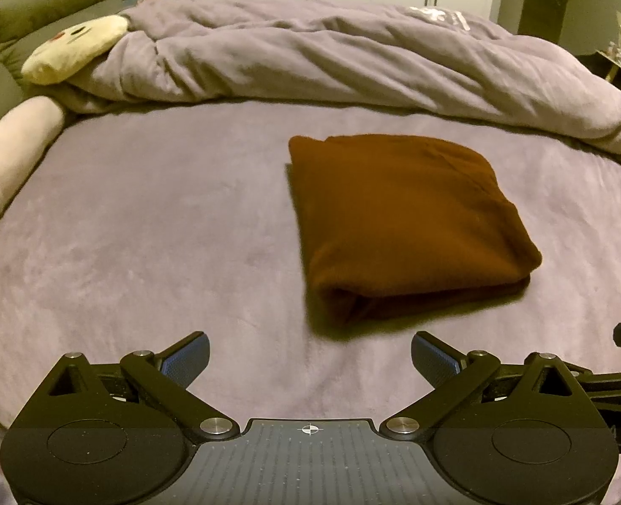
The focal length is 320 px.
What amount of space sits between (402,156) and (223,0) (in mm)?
866

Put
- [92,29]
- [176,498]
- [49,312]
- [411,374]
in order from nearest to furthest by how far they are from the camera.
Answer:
[176,498] < [411,374] < [49,312] < [92,29]

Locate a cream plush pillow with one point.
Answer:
(75, 48)

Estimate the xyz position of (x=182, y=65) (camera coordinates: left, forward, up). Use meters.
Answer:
(0.254, 0.509, 0.371)

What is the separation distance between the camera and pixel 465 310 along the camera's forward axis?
26.2 centimetres

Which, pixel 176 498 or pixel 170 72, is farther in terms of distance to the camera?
pixel 170 72

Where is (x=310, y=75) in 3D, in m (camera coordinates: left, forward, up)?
(0.000, 0.488, 0.308)

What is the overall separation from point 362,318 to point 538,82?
1.835 ft

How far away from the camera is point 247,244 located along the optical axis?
0.322m

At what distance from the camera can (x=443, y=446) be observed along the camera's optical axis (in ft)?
0.158

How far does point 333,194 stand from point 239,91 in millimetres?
380

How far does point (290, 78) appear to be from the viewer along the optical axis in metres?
0.496

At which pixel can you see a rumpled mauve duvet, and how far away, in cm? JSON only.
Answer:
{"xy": [329, 58], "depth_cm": 47.3}

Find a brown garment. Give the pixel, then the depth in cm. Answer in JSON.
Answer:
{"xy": [400, 219], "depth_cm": 25.5}

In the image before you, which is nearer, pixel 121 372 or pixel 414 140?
pixel 121 372

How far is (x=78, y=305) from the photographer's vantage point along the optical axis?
0.268 m

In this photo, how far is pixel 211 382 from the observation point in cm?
23.1

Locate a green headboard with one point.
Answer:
(33, 8)

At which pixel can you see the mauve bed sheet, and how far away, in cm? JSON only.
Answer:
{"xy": [160, 241], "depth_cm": 32.6}

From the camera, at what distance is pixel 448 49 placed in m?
0.446

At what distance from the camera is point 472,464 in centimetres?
4.1

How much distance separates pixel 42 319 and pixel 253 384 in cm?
26.0

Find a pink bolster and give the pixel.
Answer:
(16, 143)
